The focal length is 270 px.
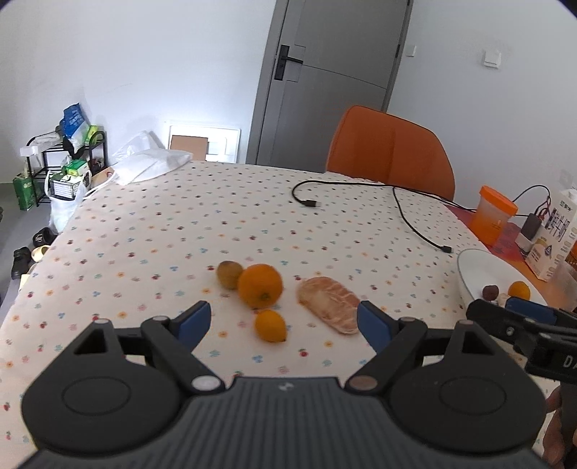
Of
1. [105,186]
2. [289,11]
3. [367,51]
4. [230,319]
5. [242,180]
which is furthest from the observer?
[367,51]

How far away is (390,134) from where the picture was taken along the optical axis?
2.532 feet

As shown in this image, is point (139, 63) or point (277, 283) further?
point (139, 63)

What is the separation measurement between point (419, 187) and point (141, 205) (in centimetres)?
81.9

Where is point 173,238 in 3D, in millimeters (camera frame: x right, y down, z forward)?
(-130, -3, 291)

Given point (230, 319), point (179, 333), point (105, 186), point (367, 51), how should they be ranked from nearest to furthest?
point (179, 333) < point (230, 319) < point (105, 186) < point (367, 51)

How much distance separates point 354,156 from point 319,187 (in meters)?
0.296

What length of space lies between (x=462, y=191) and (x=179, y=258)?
1.232 meters

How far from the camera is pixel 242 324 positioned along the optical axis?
8.59 inches

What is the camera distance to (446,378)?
54mm

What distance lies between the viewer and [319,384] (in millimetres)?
59

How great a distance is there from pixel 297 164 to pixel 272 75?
2.078ft

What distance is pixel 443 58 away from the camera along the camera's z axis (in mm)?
1025

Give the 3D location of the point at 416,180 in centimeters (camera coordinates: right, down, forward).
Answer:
(43.8, -20.2, 81.1)

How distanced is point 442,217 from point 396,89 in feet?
4.743

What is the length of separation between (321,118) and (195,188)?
57.83 inches

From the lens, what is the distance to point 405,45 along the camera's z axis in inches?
52.29

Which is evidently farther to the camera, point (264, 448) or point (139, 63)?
point (139, 63)

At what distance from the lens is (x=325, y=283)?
253 mm

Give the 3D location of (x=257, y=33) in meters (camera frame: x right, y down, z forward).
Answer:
(-0.170, -1.252, 1.254)

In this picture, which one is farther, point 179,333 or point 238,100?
point 238,100

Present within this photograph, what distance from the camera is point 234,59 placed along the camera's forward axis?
1339 millimetres

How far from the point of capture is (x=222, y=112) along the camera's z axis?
1.525 m
